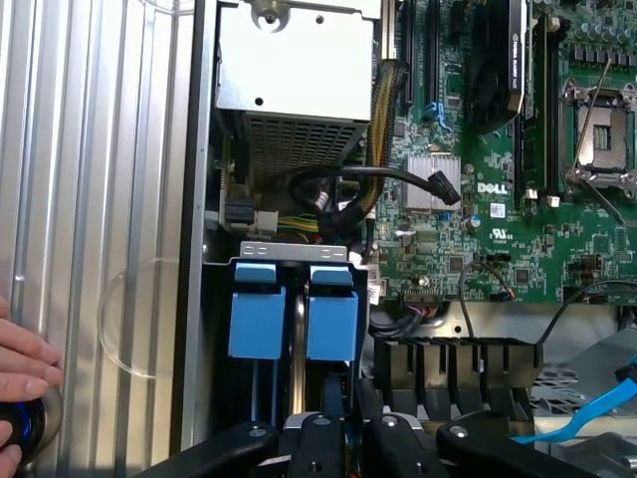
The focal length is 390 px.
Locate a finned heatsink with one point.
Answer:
[420,193]

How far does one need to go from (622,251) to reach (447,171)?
0.177 m

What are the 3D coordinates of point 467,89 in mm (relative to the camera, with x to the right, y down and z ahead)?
(125, -130, 326)

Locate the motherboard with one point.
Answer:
(497, 239)

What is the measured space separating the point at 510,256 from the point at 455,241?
5.0cm

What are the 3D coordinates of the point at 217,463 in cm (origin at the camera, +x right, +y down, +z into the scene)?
(-2.3, 5.0, 8.8)

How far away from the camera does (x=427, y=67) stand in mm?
320

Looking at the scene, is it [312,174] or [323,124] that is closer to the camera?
[323,124]

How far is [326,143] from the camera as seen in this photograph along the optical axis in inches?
7.51

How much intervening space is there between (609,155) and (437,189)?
0.206m

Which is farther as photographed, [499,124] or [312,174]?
[499,124]

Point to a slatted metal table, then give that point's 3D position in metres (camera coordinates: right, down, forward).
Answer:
(100, 149), at (-0.175, -0.075, 0.312)

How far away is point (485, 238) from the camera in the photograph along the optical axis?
1.057 ft

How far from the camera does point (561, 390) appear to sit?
11.41 inches

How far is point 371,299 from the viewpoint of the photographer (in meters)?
0.247

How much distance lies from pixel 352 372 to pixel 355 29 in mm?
145

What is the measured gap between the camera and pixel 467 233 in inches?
12.62

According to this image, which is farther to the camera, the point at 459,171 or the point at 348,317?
the point at 459,171

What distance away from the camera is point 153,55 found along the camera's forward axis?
321 mm

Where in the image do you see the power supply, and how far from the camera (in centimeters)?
[295, 61], 15.9 centimeters

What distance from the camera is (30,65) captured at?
30.8cm
